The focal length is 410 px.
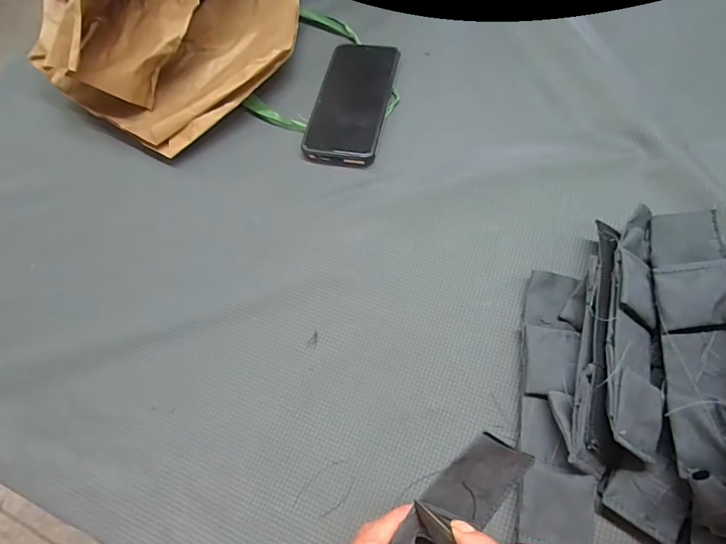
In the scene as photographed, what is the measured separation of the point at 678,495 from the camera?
0.274 meters

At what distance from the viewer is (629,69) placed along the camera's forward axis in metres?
0.478

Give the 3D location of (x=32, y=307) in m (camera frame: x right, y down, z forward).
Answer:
(-0.296, 0.032, 0.371)

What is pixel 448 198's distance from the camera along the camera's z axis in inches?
15.69

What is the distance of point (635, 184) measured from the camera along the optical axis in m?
0.389

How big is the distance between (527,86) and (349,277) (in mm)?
303

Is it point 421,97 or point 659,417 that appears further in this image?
point 421,97

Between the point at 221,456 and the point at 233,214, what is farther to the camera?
the point at 233,214

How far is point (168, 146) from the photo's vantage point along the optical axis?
43.6 centimetres

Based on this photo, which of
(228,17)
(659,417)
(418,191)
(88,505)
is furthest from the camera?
(228,17)

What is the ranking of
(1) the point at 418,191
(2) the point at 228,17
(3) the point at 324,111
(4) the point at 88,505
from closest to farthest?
(4) the point at 88,505, (1) the point at 418,191, (3) the point at 324,111, (2) the point at 228,17

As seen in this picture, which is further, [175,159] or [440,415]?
[175,159]

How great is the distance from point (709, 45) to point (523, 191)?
33.0 centimetres

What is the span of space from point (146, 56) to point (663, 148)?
53.3 centimetres

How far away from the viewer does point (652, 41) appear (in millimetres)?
499

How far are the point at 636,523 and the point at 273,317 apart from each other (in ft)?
0.976

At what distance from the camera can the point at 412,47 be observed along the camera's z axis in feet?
1.643

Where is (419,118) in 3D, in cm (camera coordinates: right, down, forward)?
(6.0, -16.4, 44.4)

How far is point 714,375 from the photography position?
0.917ft

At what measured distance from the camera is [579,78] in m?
0.472

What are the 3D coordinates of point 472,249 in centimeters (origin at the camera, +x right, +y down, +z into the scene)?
(10.0, -2.1, 37.8)

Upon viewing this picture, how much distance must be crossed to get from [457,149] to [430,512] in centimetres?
33.0

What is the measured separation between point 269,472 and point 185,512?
0.219ft
